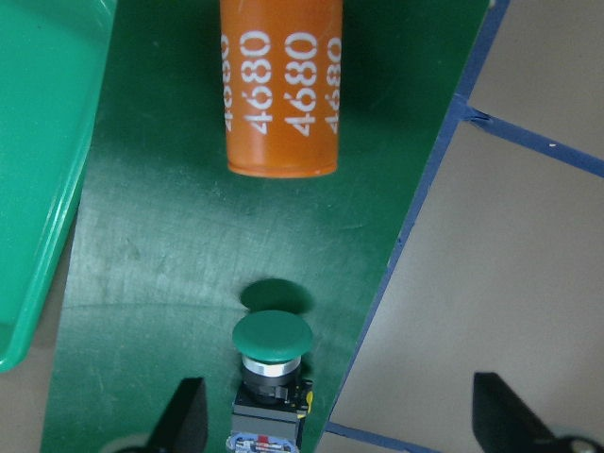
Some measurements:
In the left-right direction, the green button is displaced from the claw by 1.1 inches left.
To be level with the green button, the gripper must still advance 2.0 inches.
